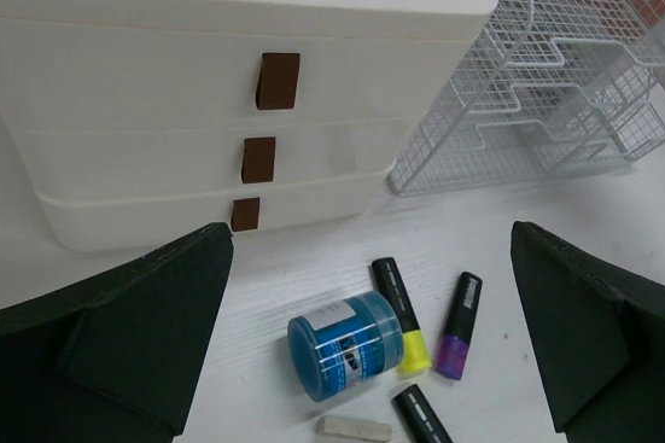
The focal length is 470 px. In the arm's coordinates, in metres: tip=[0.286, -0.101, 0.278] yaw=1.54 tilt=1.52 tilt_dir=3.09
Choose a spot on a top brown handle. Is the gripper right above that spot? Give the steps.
Top brown handle: at (279, 70)
Spot straight below the gripper: (254, 398)
Gap right in the image ≈ -0.035 m, ignoring height (the point only appears right of the landing spot because of the viewpoint)
Gap up in the image ≈ 0.121 m
Image right, in the arm's axes = (cos(yaw), sin(yaw)) = (cos(1.54), sin(1.54)) = (0.031, 1.000)
Image up, in the arm's axes = (-sin(yaw), cos(yaw)) = (-1.000, 0.031)
Move = gap right * image right + gap up * image up = -0.035 * (0.031, 1.000) + 0.121 * (-1.000, 0.031) = (-0.122, -0.031) m
Goal = tip + move = (0.286, -0.101) + (-0.122, -0.031) = (0.164, -0.132) m
Distance to move = sqrt((-0.122)^2 + (-0.031)^2) = 0.126 m
Lined up (within 0.02 m)? 0.126 >= 0.02, so no
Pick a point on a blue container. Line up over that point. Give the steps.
Blue container: at (343, 343)
Spot straight below the gripper: (254, 398)
Gap right in the image ≈ 0.050 m
Gap up in the image ≈ 0.029 m
Image right, in the arm's axes = (cos(yaw), sin(yaw)) = (cos(1.54), sin(1.54)) = (0.031, 1.000)
Image up, in the arm's axes = (-sin(yaw), cos(yaw)) = (-1.000, 0.031)
Move = gap right * image right + gap up * image up = 0.050 * (0.031, 1.000) + 0.029 * (-1.000, 0.031) = (-0.027, 0.051) m
Goal = tip + move = (0.286, -0.101) + (-0.027, 0.051) = (0.259, -0.050) m
Distance to move = sqrt((-0.027)^2 + 0.051^2) = 0.058 m
Lined up before the move (within 0.02 m)? 0.058 >= 0.02, so no
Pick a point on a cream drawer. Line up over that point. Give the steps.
Cream drawer: at (134, 164)
Spot straight below the gripper: (254, 398)
Gap right in the image ≈ -0.105 m
Gap up in the image ≈ 0.101 m
Image right, in the arm's axes = (cos(yaw), sin(yaw)) = (cos(1.54), sin(1.54)) = (0.031, 1.000)
Image up, in the arm's axes = (-sin(yaw), cos(yaw)) = (-1.000, 0.031)
Move = gap right * image right + gap up * image up = -0.105 * (0.031, 1.000) + 0.101 * (-1.000, 0.031) = (-0.104, -0.102) m
Goal = tip + move = (0.286, -0.101) + (-0.104, -0.102) = (0.182, -0.203) m
Distance to move = sqrt((-0.104)^2 + (-0.102)^2) = 0.146 m
Lined up before the move (within 0.02 m)? 0.146 >= 0.02, so no
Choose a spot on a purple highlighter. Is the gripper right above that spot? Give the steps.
Purple highlighter: at (459, 327)
Spot straight below the gripper: (254, 398)
Gap right in the image ≈ 0.172 m
Gap up in the image ≈ 0.068 m
Image right, in the arm's axes = (cos(yaw), sin(yaw)) = (cos(1.54), sin(1.54)) = (0.031, 1.000)
Image up, in the arm's axes = (-sin(yaw), cos(yaw)) = (-1.000, 0.031)
Move = gap right * image right + gap up * image up = 0.172 * (0.031, 1.000) + 0.068 * (-1.000, 0.031) = (-0.063, 0.174) m
Goal = tip + move = (0.286, -0.101) + (-0.063, 0.174) = (0.223, 0.073) m
Distance to move = sqrt((-0.063)^2 + 0.174^2) = 0.185 m
Lined up (within 0.02 m)? 0.185 >= 0.02, so no
